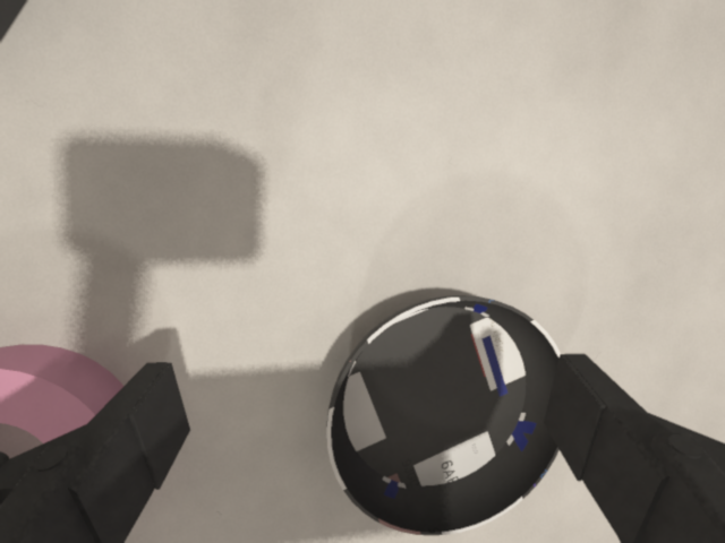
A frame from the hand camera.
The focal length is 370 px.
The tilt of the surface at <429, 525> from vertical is 7 degrees.
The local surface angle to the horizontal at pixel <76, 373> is 90 degrees.
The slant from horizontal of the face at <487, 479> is 59 degrees.
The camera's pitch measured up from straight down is 14 degrees.
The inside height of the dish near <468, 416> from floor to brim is 16mm.
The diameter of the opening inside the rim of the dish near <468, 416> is 88mm.
